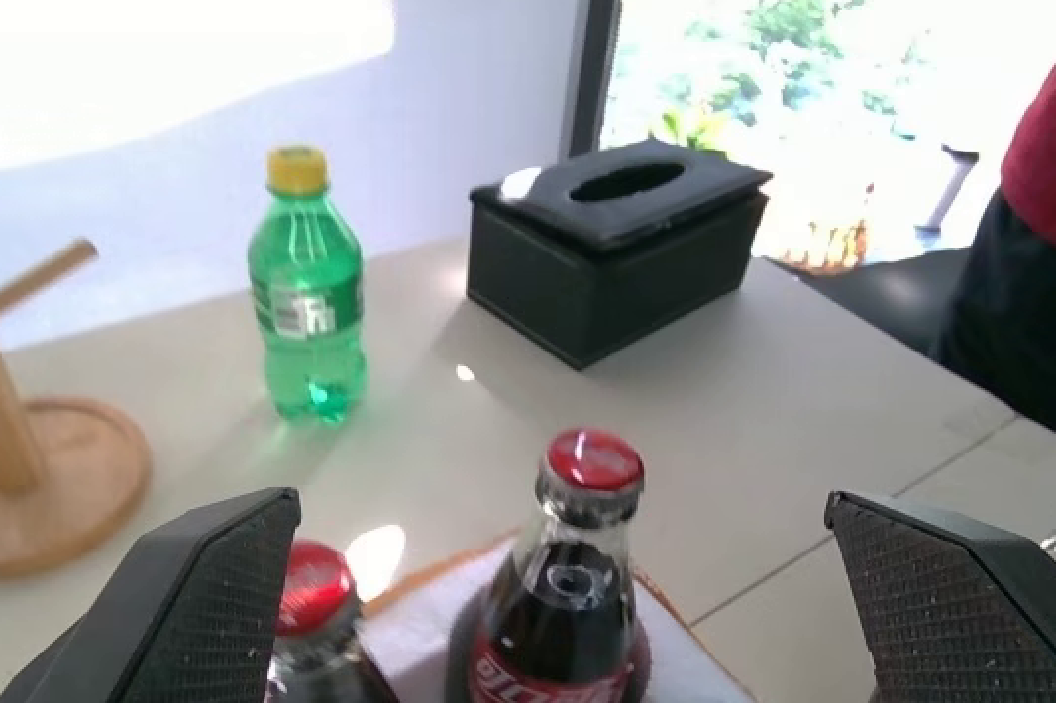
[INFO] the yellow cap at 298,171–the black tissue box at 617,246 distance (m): 0.218
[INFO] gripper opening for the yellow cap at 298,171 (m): 0.032
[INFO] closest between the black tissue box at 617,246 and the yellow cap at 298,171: yellow cap
